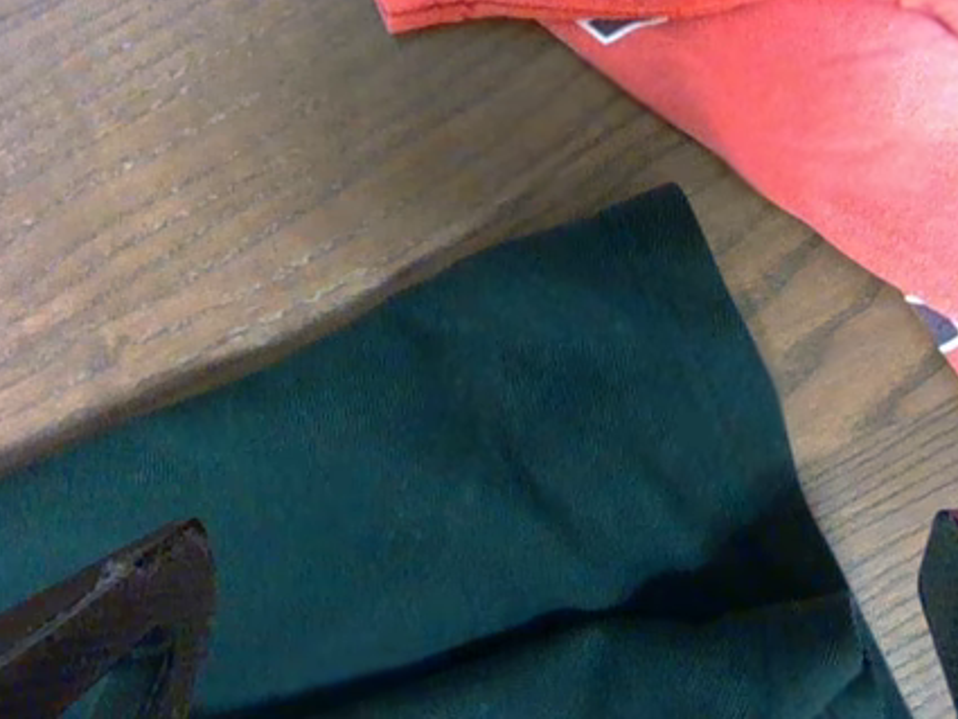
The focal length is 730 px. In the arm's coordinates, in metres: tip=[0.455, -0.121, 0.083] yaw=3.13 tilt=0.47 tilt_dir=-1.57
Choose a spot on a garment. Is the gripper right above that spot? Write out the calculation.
Garment: pixel (490, 490)
Going straight down, the gripper lands at: (563, 466)
Offset right in the image: about -0.018 m
Offset up in the image: about -0.006 m
Image right, in the arm's axes = (cos(yaw), sin(yaw)) = (cos(3.13), sin(3.13)) = (-1.000, 0.012)
Image up, in the arm's axes = (-sin(yaw), cos(yaw)) = (-0.012, -1.000)
Move = offset right * image right + offset up * image up = -0.018 * (-1.000, 0.012) + (-0.006) * (-0.012, -1.000) = (0.018, 0.006) m
Goal = tip + move = (0.455, -0.121) + (0.018, 0.006) = (0.473, -0.115) m
Length of the move = sqrt(0.018^2 + 0.006^2) = 0.019 m
Lined up (within 0.02 m)? 0.019 < 0.02, so yes
